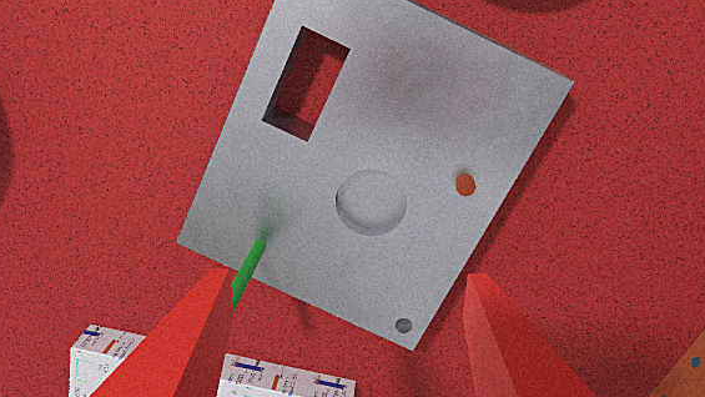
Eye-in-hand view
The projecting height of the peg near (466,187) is 0.7 cm.
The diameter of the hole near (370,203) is 3.6 cm.
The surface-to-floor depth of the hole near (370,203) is 0.9 cm.
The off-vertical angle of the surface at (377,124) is 90 degrees.
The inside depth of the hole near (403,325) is 0.9 cm.
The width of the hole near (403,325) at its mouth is 0.9 cm.
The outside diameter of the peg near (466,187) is 0.9 cm.
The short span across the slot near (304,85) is 2.5 cm.
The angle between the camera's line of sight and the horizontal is 69 degrees.
